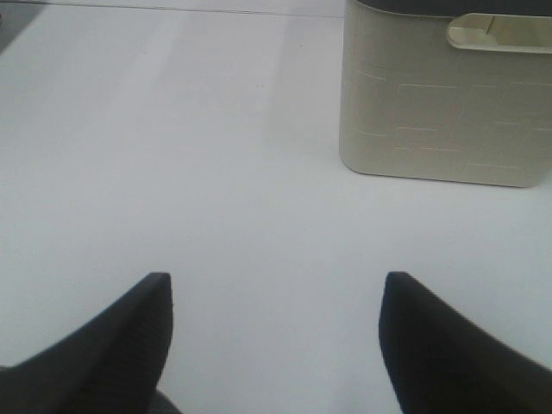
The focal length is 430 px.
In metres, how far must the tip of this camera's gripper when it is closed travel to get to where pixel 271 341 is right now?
0.249

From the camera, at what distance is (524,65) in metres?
0.328

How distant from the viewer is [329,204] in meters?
0.440

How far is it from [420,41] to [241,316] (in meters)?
0.259

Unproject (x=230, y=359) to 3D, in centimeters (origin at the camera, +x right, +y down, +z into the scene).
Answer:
(-3.6, 13.2, 34.4)

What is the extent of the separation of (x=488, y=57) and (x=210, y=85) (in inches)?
13.44

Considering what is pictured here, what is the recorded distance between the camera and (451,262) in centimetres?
39.8

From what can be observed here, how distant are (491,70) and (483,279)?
18.0cm

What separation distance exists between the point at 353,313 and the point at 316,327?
34mm

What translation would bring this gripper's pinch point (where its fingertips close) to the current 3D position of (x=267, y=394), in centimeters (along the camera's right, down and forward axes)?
(-0.7, 12.1, 20.7)

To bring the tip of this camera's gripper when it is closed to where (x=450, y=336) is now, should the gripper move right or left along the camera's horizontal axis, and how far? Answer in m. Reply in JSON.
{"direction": "right", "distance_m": 0.034}

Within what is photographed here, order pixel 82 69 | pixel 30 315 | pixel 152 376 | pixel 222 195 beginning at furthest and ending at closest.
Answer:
pixel 82 69 > pixel 222 195 > pixel 30 315 > pixel 152 376

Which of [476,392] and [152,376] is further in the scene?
[152,376]

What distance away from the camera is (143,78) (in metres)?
0.573

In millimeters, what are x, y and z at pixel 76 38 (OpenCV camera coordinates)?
(-289, -223, 631)

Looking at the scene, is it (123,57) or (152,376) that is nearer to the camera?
(152,376)

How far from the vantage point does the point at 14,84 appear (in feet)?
1.846

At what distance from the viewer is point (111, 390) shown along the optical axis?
7.9cm

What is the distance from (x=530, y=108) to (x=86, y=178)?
0.429m

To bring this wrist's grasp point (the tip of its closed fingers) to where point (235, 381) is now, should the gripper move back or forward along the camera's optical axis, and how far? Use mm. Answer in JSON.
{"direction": "forward", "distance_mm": 213}

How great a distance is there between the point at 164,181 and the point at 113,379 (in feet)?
1.286

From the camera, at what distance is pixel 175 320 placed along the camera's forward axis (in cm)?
36.3

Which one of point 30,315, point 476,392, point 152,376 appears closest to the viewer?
point 476,392

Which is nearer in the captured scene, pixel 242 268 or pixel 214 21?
pixel 242 268

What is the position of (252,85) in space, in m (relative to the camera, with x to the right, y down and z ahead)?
(-0.031, -0.139, 0.564)

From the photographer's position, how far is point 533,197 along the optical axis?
0.446 meters

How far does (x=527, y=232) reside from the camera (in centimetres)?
41.9
